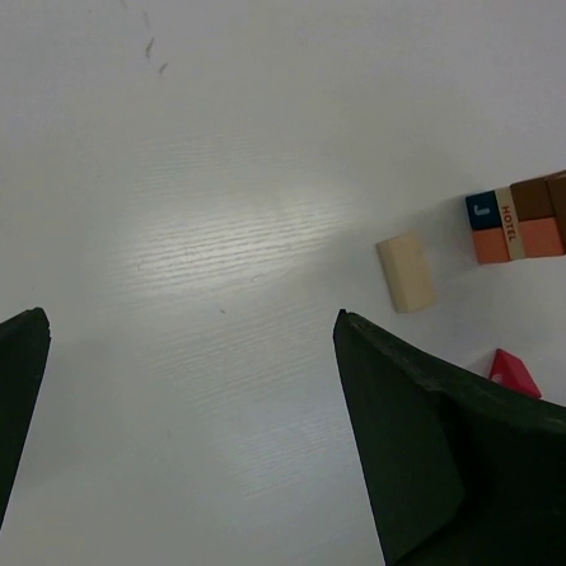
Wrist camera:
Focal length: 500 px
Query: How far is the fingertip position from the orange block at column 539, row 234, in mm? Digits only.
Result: 349
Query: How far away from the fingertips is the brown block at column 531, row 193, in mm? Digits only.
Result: 347
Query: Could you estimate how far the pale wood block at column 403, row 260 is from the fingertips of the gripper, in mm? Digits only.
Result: 294
